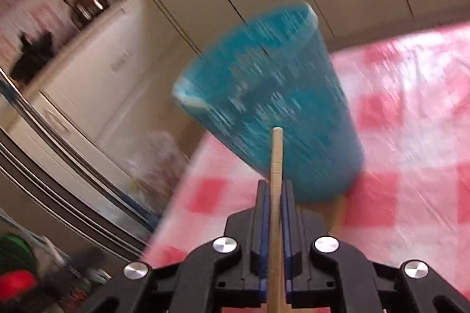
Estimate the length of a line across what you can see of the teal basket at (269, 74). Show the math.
Real size ≈ 19.5 cm
Edge pixels: (231, 32), (328, 198)
Size in pixels = √((328 - 231)² + (198 - 32)²) = 192 px
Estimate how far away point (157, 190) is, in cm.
99.9
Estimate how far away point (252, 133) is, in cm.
20.5
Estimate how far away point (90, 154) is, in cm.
98.3
